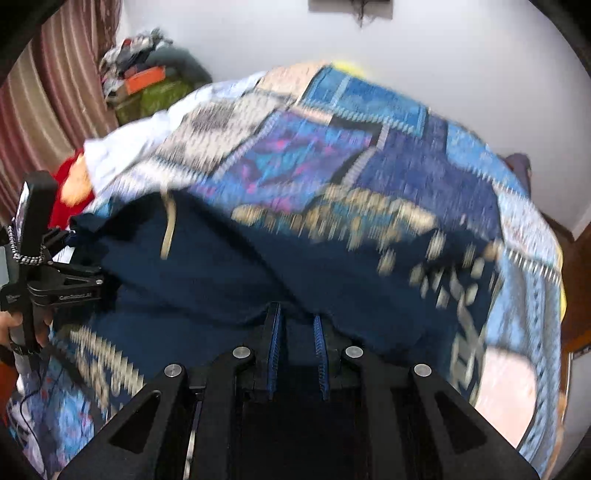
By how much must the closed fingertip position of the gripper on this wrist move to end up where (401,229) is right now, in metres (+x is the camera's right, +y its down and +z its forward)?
(0.082, -0.052, 0.038)

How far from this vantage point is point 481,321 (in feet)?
0.299

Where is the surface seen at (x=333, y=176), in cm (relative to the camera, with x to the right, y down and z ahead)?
(3.9, -7.8, 23.4)

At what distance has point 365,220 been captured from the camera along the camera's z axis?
0.176m

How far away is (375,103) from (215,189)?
0.367 metres

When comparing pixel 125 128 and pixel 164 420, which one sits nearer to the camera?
pixel 164 420

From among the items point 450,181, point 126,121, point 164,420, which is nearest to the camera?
point 164,420

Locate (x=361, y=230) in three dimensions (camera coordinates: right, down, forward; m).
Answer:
(0.050, -0.015, 0.171)

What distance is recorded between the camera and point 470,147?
0.316 metres

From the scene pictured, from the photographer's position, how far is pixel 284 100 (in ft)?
1.316

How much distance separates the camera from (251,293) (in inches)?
4.90

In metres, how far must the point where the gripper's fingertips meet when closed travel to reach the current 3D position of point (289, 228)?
0.081

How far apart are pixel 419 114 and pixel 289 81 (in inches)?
11.58

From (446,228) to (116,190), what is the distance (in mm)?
464

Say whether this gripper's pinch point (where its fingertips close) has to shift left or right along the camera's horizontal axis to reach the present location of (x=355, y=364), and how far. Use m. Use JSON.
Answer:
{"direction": "right", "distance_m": 0.019}

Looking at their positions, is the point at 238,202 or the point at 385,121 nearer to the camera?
the point at 238,202

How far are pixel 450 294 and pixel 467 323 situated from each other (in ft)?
0.070

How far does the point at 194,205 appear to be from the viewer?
149mm

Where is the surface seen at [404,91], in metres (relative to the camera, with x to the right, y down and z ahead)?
(0.564, -0.833, 0.883)

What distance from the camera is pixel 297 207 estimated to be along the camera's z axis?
0.651ft

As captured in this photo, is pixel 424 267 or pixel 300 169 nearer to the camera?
pixel 424 267

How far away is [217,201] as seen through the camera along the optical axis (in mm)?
249

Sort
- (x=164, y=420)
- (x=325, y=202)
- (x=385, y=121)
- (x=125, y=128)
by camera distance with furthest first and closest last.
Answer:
(x=125, y=128) → (x=385, y=121) → (x=325, y=202) → (x=164, y=420)

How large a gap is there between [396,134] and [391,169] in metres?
0.170

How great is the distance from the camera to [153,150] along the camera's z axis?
1.290 feet

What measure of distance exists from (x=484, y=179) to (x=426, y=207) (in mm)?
198

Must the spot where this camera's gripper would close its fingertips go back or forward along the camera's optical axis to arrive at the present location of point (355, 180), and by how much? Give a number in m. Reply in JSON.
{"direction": "forward", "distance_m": 0.092}
